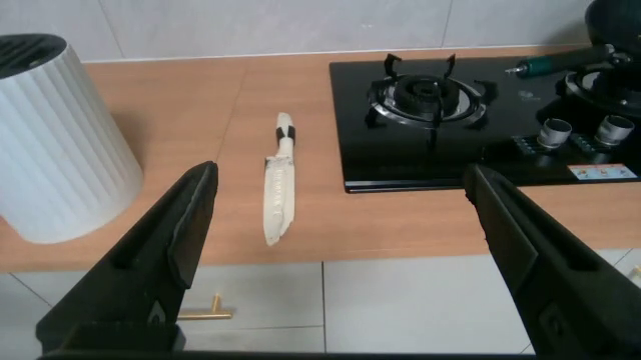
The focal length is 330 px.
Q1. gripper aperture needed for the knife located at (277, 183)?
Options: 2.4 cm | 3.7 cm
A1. 3.7 cm

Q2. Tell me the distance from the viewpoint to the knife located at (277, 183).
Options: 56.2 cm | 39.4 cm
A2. 39.4 cm

